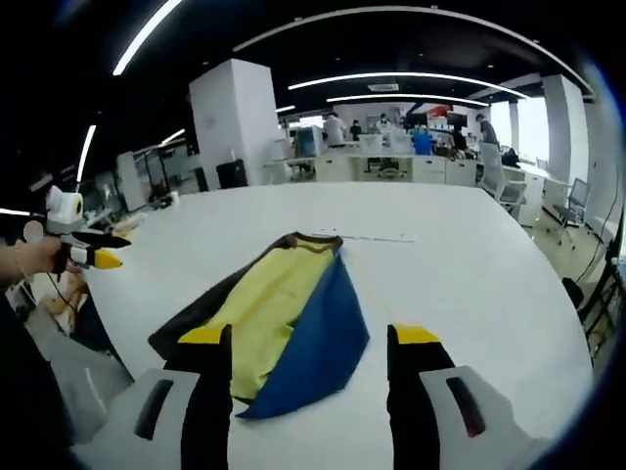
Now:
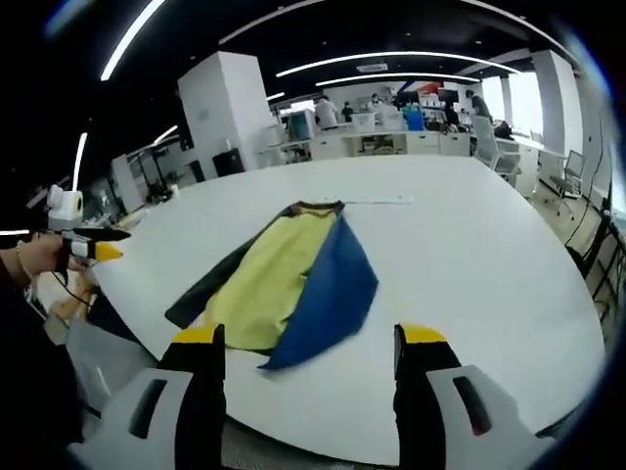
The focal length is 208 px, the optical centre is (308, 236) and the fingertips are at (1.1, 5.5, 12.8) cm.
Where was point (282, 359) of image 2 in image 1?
[262, 410]
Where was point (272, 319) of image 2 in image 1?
[252, 372]
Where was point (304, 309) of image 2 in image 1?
[289, 359]
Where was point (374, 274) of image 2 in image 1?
[365, 329]
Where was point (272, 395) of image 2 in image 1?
[253, 443]
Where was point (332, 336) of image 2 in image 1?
[317, 390]
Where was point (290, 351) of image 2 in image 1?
[271, 402]
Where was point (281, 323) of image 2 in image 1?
[260, 378]
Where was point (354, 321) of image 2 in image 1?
[340, 379]
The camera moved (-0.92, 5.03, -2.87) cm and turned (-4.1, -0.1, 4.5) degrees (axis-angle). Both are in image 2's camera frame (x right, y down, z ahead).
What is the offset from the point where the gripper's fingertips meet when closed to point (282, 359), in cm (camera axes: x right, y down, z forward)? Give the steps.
Same point in image 1: (262, 410)
Lens distortion: too large to triangulate
Depth by eye ≈ 21.7 cm
Right of the camera ≈ -3.2 cm
Down from the camera ≈ 14.8 cm
From the fingertips = (right, down, depth) − fingertips = (-3.2, 14.8, 21.7) − (1.1, 5.5, 12.8) = (-4.3, 9.3, 8.9) cm
If I closed now, would that point be between the fingertips? no
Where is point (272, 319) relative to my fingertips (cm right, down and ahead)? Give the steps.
Same point in image 1: (252, 372)
Lens distortion: too large to triangulate
Depth by eye ≈ 25.3 cm
Right of the camera ≈ -4.7 cm
Down from the camera ≈ 10.9 cm
From the fingertips = (right, down, depth) − fingertips = (-4.7, 10.9, 25.3) − (1.1, 5.5, 12.8) = (-5.8, 5.4, 12.5) cm
If I closed now, would that point be between the fingertips? no
